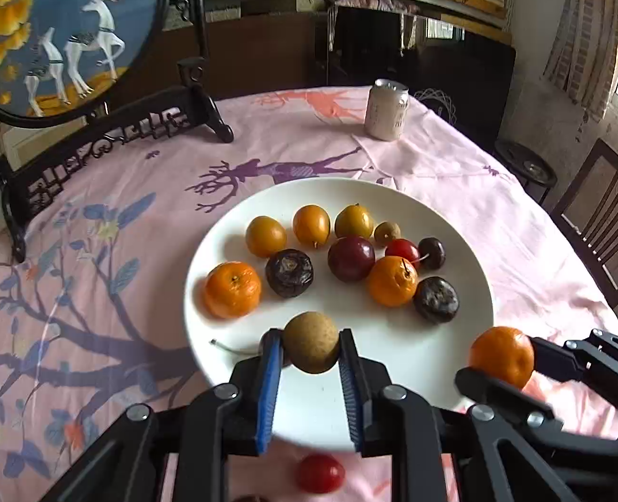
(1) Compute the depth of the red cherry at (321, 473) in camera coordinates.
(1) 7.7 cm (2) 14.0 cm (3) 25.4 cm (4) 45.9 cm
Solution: (2)
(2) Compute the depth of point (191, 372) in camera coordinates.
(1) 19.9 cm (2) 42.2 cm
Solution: (1)
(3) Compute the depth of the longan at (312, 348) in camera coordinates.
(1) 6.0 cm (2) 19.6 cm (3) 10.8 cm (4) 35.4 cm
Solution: (3)
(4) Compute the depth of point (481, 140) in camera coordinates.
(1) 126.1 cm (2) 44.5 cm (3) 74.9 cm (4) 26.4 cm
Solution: (1)
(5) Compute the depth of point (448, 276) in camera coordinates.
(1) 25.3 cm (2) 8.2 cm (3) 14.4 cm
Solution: (1)
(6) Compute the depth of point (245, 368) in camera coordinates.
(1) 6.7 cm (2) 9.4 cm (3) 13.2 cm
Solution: (2)
